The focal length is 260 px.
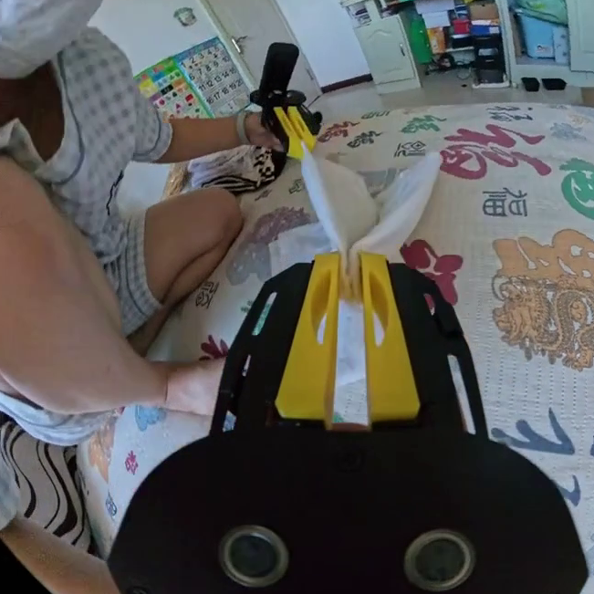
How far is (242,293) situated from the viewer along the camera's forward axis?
46.2 centimetres

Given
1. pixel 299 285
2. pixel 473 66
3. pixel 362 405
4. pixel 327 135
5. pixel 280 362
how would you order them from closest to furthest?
pixel 280 362 → pixel 299 285 → pixel 362 405 → pixel 327 135 → pixel 473 66

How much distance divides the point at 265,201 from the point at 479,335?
51.4 centimetres

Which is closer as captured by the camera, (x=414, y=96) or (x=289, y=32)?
(x=414, y=96)

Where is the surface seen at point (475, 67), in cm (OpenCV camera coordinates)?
(117.9, -160.1, 101.8)

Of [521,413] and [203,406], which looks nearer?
[521,413]

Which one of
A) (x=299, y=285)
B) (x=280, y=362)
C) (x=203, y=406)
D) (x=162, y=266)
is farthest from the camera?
(x=162, y=266)

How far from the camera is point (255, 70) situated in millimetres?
1757

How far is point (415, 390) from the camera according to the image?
62 millimetres

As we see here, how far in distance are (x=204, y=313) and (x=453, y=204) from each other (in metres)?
0.484

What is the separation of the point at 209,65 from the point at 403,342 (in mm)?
2384

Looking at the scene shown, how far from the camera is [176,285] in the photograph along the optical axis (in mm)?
544

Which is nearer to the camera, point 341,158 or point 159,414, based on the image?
point 159,414

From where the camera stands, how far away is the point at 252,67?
172.0cm

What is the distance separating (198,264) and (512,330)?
1.838 ft

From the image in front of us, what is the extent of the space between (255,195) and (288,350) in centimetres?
61.5

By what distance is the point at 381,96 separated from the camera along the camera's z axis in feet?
5.344

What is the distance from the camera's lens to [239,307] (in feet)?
1.470

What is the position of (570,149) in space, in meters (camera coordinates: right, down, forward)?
(0.466, -0.247, 0.220)

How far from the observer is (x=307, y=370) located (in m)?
0.073

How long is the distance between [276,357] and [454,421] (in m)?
0.053

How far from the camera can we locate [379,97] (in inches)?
64.80

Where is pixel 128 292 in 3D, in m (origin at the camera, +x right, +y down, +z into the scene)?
(-0.342, 0.001, 0.472)
